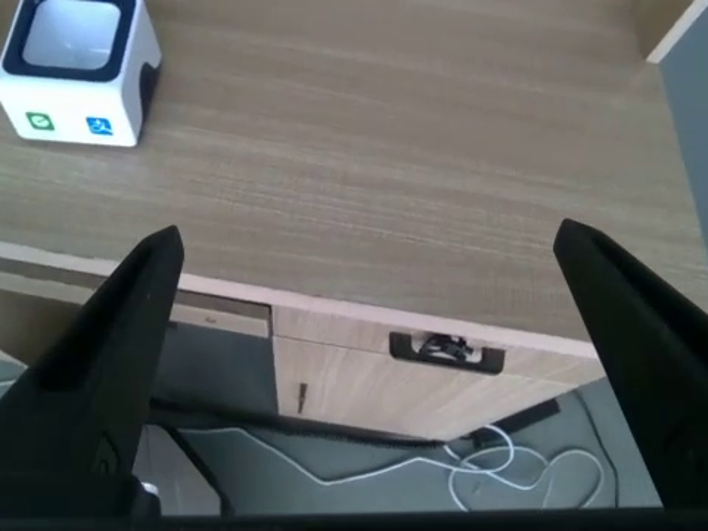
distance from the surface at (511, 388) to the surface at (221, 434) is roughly 700mm
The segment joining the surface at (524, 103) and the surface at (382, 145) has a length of 159mm.
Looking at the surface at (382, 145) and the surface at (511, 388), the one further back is the surface at (511, 388).
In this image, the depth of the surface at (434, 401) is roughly 681mm.
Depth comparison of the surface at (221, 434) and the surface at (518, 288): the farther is the surface at (221, 434).
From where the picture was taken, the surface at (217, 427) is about 1050mm away.
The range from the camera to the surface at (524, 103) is 478mm.
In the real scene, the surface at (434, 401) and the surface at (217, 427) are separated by 577mm, point to point.
